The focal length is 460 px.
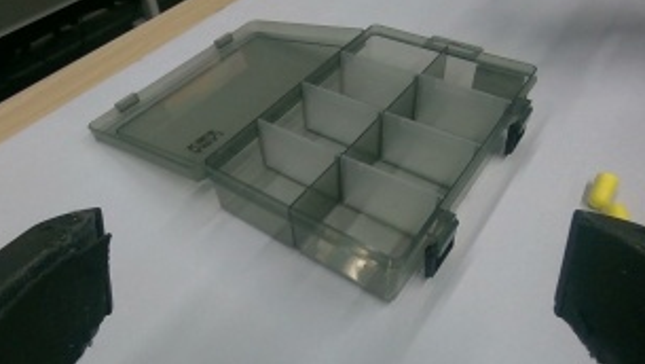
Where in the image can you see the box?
(373,153)

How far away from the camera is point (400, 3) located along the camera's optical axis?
1.616ft

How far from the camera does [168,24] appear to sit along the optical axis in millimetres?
508

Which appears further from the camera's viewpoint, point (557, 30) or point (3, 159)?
point (557, 30)

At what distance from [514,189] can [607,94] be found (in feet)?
0.461

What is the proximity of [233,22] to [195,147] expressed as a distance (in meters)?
0.220

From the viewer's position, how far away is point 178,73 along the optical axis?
39.2 centimetres

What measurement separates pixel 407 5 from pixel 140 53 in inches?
11.04

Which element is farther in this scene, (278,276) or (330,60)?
(330,60)

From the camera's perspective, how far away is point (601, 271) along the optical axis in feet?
0.264

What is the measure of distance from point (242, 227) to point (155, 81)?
0.589 ft

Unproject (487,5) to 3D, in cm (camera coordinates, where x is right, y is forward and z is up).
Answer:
(16.6, 48.1, 17.9)

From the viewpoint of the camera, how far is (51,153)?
1.100 feet

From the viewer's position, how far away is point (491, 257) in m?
0.260

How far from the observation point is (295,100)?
1.039 ft

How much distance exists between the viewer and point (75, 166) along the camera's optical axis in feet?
1.059

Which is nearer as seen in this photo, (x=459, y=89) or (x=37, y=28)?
(x=459, y=89)

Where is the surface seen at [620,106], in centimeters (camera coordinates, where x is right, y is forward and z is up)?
(22.0, 35.5, 5.5)
